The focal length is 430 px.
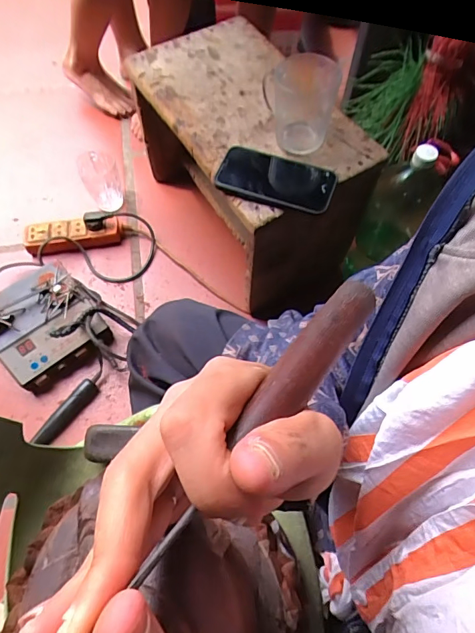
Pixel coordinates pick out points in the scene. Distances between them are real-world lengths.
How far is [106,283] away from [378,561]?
2.265ft

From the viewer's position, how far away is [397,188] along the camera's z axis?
62.2 centimetres

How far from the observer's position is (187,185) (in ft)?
2.967

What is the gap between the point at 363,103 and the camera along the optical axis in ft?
2.535

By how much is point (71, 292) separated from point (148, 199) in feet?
0.929

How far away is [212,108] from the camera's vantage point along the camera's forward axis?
0.635 meters

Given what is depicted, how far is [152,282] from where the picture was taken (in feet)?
2.786

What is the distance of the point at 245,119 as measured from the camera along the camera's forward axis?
0.625m

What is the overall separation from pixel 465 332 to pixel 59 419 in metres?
0.663

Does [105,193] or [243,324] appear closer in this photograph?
[243,324]

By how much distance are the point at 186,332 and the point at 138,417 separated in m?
0.121

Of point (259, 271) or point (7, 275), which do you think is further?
point (7, 275)

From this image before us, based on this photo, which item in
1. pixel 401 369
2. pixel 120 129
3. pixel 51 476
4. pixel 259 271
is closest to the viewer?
pixel 401 369

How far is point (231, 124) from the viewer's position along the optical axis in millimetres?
628

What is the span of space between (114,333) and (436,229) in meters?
0.661

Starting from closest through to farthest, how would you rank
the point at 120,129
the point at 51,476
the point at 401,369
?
the point at 401,369
the point at 51,476
the point at 120,129

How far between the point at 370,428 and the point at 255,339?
0.287m

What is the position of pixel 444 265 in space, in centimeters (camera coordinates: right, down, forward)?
(11.5, -2.8, 23.9)

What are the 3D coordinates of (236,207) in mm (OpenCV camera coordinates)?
(-1, -149, 587)

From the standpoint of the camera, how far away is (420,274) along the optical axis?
0.825 feet

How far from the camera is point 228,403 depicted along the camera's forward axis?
0.466 ft

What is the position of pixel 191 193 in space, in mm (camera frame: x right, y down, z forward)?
(-99, -261, 911)
